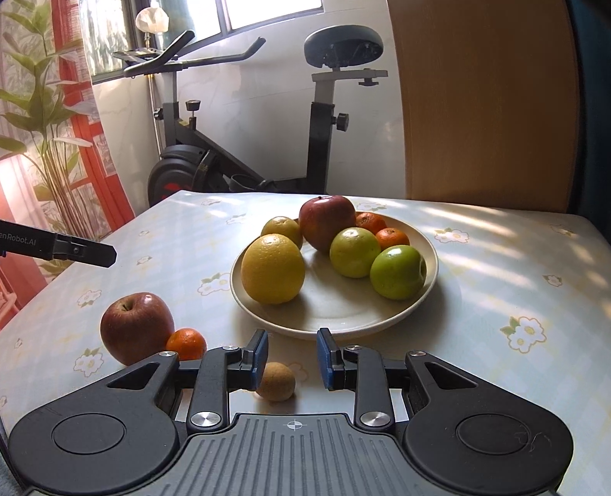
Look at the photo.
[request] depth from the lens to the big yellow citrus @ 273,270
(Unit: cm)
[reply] approximately 23.5 cm
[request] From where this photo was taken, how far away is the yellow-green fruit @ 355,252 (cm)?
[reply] approximately 25.5 cm
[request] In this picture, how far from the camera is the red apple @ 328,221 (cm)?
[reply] approximately 28.5 cm
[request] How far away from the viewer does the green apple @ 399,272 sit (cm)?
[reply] approximately 21.4 cm
